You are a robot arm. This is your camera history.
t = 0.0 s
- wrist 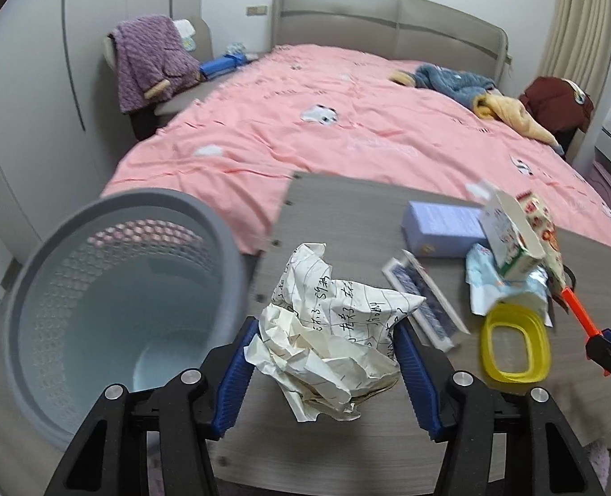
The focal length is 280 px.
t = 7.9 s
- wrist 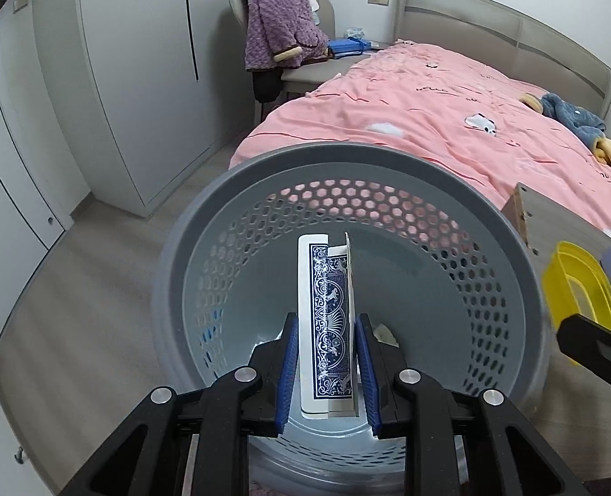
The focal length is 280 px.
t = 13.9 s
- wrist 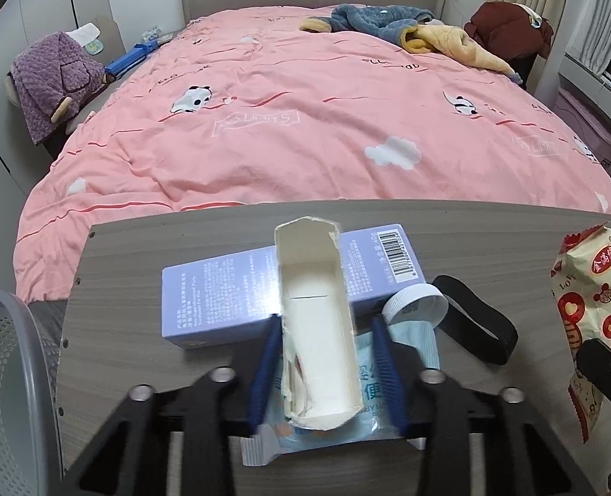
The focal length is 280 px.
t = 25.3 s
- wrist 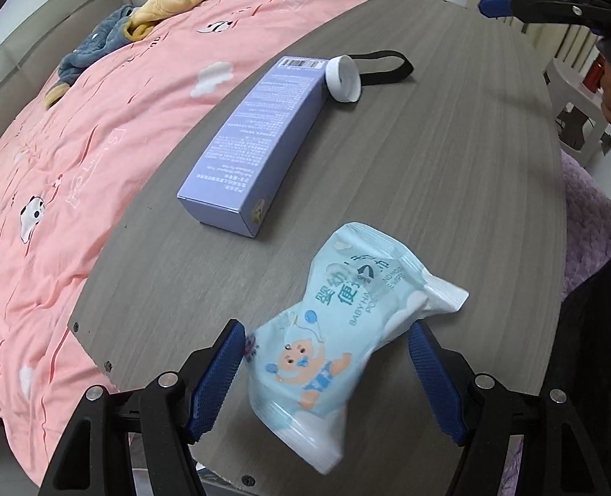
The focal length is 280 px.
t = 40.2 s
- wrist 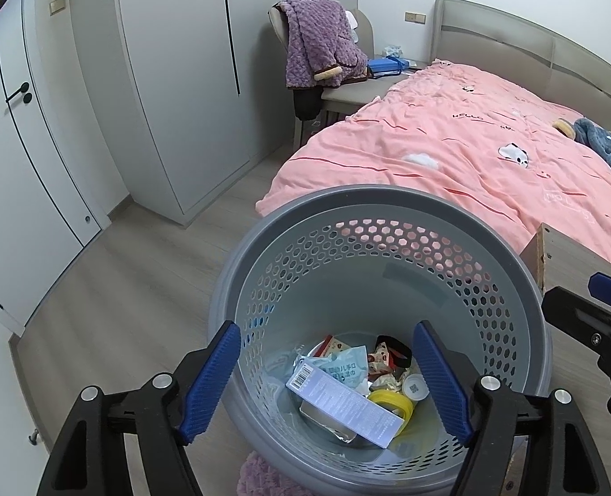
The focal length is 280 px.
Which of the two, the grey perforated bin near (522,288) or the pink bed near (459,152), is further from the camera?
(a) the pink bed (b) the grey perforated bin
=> a
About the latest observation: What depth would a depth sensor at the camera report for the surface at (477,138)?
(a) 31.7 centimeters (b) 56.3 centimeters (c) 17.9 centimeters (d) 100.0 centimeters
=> b
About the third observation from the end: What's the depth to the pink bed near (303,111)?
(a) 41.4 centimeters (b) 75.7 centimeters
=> a
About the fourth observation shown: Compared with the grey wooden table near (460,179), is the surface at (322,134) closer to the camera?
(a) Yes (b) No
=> b
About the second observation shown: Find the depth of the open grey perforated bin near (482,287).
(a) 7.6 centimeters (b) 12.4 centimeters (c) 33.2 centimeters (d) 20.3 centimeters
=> d
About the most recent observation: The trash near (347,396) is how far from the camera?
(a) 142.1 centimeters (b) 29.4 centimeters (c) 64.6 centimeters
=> b
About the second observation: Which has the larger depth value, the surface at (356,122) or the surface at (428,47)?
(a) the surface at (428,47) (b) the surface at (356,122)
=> a
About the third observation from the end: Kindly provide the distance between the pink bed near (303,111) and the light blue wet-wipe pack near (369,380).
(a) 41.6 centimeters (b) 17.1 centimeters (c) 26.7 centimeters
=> a
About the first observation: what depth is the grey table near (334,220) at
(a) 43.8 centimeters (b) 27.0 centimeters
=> b
